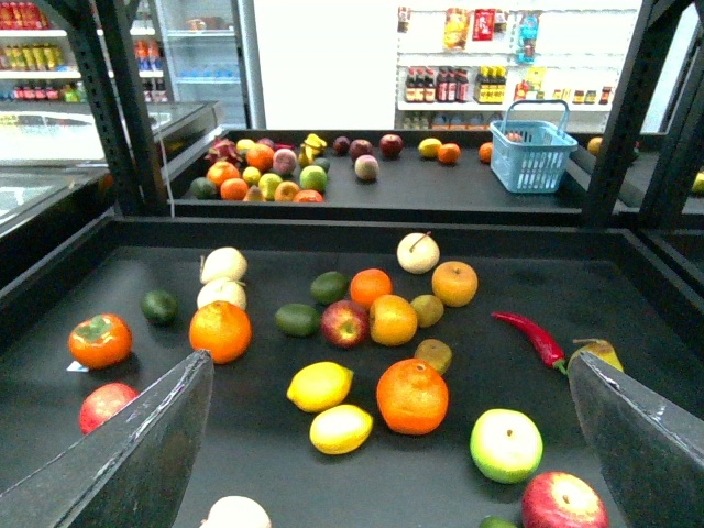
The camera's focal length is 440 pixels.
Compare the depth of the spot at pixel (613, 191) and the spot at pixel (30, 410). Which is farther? I think the spot at pixel (613, 191).
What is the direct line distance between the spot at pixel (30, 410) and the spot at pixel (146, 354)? About 174 mm apart.
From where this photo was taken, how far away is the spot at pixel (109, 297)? It's roughly 894 mm from the lens.
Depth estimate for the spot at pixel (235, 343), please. Roughly 704 mm from the viewpoint.
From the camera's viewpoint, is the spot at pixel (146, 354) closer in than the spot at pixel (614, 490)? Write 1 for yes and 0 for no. 0
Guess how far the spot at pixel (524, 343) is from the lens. Looks like 772 mm.
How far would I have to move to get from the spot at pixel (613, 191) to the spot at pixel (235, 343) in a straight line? That's roughly 880 mm.
